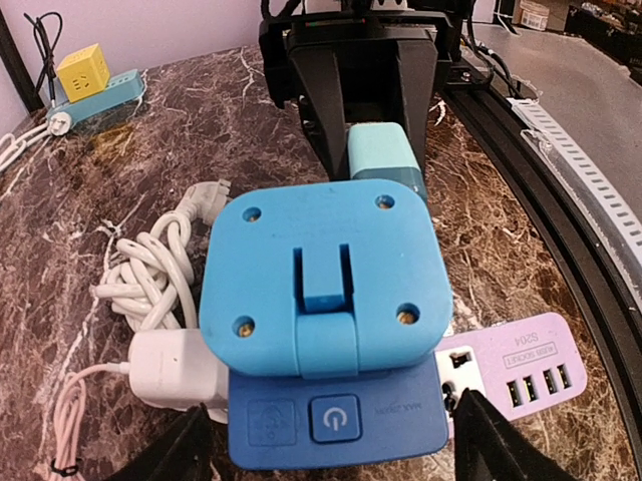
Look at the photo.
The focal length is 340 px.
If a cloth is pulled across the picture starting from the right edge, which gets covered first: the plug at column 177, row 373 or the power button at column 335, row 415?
the power button

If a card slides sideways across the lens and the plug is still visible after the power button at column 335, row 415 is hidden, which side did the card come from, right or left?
right

